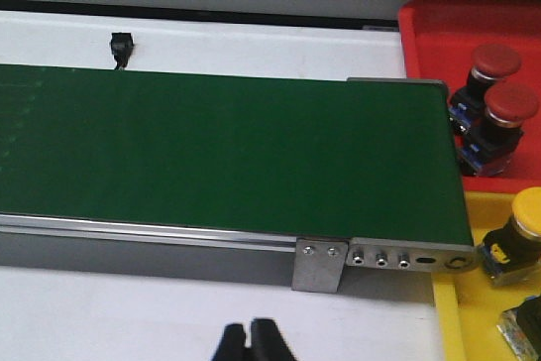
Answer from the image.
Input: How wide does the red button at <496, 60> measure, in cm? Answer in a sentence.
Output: The red button at <496, 60> measures 3.5 cm across.
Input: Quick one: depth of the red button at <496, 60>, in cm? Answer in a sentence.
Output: The z-distance from the camera to the red button at <496, 60> is 38.5 cm.
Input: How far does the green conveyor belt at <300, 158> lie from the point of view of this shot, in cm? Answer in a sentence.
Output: In this image, the depth of the green conveyor belt at <300, 158> is roughly 34.4 cm.
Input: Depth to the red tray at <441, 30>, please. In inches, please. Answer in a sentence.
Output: Measured from the camera, the red tray at <441, 30> is 20.5 in away.
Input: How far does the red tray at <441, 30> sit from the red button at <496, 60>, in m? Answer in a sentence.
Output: The distance from the red button at <496, 60> to the red tray at <441, 30> is 0.156 m.
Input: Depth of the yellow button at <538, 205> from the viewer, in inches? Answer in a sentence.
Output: The yellow button at <538, 205> lies at roughly 12.1 in from the camera.
